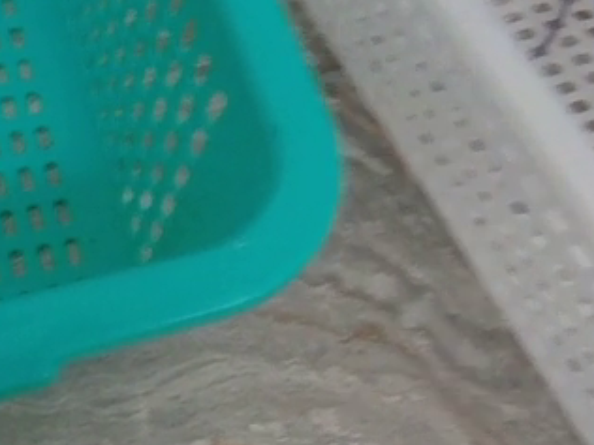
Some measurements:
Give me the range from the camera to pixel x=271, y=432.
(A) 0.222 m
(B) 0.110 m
(A)
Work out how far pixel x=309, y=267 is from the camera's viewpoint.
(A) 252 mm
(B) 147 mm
(A)
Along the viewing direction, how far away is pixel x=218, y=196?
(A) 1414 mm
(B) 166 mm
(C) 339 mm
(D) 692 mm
(B)
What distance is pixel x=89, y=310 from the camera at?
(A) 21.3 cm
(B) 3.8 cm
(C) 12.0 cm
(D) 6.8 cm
(C)
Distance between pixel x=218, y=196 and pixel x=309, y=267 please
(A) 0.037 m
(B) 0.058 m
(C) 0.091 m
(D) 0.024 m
(C)
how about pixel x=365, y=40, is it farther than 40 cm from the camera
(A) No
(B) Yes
(A)
